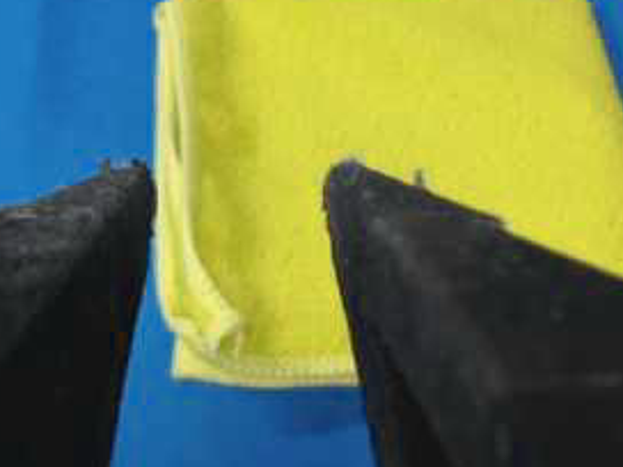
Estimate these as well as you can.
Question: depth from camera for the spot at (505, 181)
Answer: 43 cm.

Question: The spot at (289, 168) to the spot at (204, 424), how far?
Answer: 8 cm.

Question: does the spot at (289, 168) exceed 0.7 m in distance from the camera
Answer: No.

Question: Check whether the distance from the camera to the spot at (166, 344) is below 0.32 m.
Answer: No.

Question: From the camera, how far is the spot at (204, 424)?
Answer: 40 cm.

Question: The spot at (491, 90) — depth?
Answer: 46 cm.

